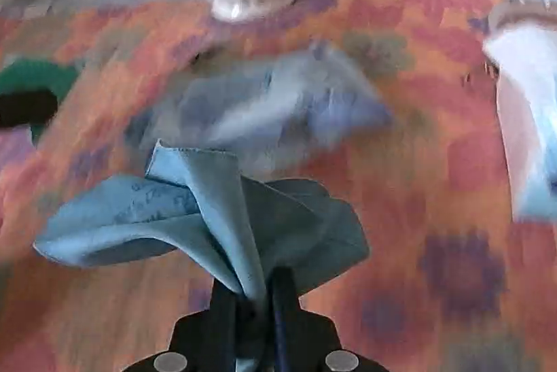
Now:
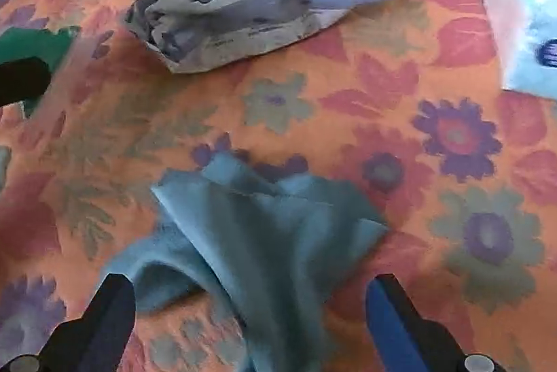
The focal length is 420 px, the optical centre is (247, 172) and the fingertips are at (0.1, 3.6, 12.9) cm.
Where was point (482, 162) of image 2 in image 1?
[488, 304]
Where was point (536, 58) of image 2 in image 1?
[549, 188]
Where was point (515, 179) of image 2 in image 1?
[521, 321]
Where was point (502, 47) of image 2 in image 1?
[514, 170]
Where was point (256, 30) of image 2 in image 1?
[258, 154]
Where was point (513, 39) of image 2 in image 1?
[527, 167]
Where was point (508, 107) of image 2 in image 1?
[518, 239]
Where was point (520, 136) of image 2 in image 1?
[529, 272]
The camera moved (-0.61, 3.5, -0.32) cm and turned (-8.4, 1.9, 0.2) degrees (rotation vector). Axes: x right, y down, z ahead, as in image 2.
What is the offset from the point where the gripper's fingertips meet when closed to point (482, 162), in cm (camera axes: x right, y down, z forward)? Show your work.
Same point in image 1: (488, 304)
Lens distortion: too large to triangulate
Estimated depth ≈ 15.5 cm
Right of the camera ≈ 9.8 cm
Down from the camera ≈ -0.4 cm
Offset = (right, down, depth) - fingertips = (9.8, -0.4, 15.5) - (0.1, 3.6, 12.9) = (9.7, -4.0, 2.6) cm
Between the fingers? no
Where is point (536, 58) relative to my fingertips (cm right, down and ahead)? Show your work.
Same point in image 1: (549, 188)
Lens distortion: too large to triangulate
Estimated depth ≈ 14.5 cm
Right of the camera ≈ 12.5 cm
Down from the camera ≈ -4.9 cm
Offset = (right, down, depth) - fingertips = (12.5, -4.9, 14.5) - (0.1, 3.6, 12.9) = (12.4, -8.5, 1.6) cm
Between the fingers? no
